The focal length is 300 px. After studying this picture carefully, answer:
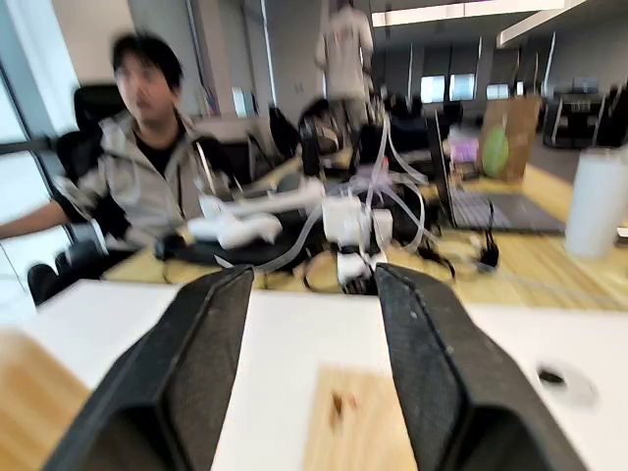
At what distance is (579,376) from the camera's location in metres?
0.309

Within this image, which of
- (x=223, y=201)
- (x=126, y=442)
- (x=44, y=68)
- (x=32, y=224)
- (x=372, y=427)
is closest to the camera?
(x=126, y=442)

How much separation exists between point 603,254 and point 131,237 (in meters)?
1.247

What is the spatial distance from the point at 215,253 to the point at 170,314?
0.567m

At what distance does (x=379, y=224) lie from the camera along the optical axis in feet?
1.821

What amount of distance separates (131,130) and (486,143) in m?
1.263

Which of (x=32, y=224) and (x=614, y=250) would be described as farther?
(x=32, y=224)

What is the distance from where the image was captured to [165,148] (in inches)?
40.34

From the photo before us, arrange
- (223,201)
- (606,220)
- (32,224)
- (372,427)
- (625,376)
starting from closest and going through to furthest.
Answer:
(372,427), (625,376), (606,220), (223,201), (32,224)

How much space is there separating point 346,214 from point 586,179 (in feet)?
1.395

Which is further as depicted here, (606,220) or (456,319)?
(606,220)

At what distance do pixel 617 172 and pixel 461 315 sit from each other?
2.113ft

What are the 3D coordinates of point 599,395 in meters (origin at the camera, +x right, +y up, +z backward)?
(0.278, -0.139, -0.286)

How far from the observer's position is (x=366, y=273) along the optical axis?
0.496m

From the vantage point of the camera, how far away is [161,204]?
102.6 cm

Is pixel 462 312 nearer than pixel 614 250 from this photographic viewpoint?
Yes

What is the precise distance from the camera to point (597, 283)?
0.475 meters

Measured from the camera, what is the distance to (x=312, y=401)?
302mm

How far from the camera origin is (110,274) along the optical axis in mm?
602

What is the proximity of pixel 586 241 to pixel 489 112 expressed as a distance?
0.791m

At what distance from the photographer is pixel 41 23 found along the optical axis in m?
1.108

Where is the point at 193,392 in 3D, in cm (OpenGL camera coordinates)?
(-2.4, -2.8, -6.0)

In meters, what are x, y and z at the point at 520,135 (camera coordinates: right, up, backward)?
(0.719, 0.408, -1.038)
